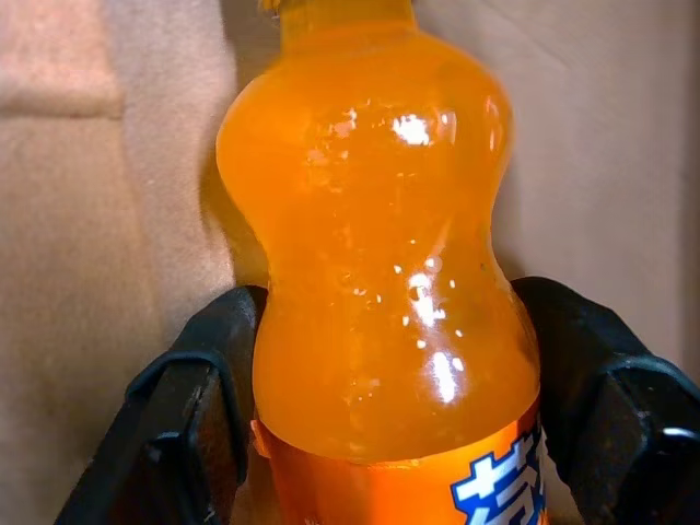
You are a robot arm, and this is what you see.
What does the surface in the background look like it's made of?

Cardboard or brown paper

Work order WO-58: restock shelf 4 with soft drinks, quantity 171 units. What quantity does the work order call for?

171 units

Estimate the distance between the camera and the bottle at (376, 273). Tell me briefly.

I'd estimate 7.3 cm.

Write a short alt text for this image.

Orange drink bottle between black gripper fingers

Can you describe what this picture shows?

Two dark gripper fingers are on either side of a curvy bottle of orange liquid, with a plain brownish surface behind it.

